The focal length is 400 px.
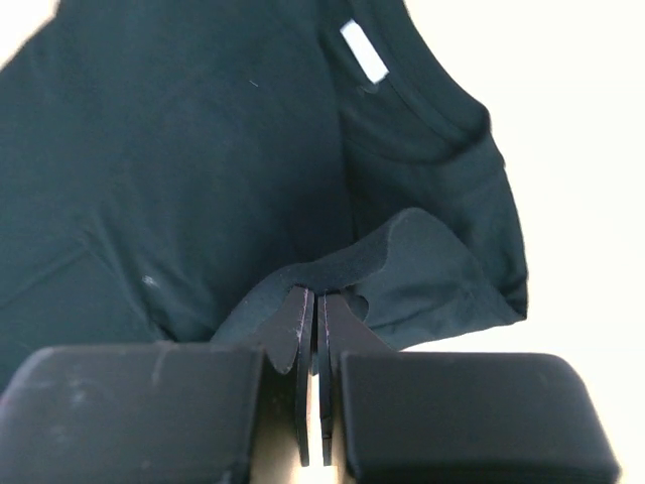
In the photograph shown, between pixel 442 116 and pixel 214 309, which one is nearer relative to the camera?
pixel 442 116

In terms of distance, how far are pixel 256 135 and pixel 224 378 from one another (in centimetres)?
24.5

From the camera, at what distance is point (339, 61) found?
0.766 feet

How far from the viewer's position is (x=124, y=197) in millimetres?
297

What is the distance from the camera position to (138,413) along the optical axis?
3.1 centimetres

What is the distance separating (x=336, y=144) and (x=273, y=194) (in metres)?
0.06

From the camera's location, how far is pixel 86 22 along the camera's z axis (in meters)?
0.25

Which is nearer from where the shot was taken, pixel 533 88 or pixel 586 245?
pixel 533 88

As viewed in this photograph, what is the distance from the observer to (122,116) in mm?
272

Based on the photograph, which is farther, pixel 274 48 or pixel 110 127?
pixel 110 127

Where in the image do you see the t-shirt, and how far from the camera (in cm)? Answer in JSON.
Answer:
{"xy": [202, 151], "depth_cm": 27.2}

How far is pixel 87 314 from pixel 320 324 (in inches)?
13.07

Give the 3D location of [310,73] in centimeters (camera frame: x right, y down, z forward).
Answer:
(-0.8, -10.3, 24.0)

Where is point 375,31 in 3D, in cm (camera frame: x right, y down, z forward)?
(2.9, -12.0, 22.4)

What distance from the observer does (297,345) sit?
84 mm

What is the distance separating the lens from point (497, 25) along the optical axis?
0.698 ft

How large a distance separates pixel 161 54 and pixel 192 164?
7.2cm

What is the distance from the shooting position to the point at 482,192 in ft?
0.80

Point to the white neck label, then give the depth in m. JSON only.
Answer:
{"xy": [363, 50], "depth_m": 0.227}
